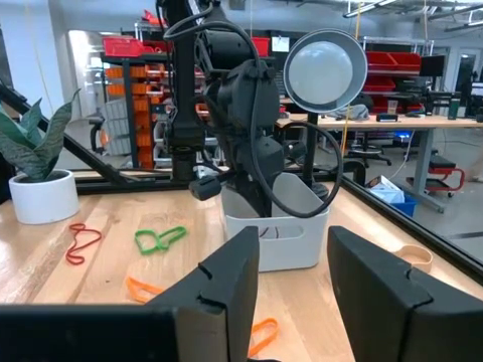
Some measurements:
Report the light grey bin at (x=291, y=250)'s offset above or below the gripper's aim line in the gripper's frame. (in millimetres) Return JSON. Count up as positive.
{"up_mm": -178}
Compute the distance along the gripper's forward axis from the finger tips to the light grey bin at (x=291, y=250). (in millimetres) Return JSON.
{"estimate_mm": 275}
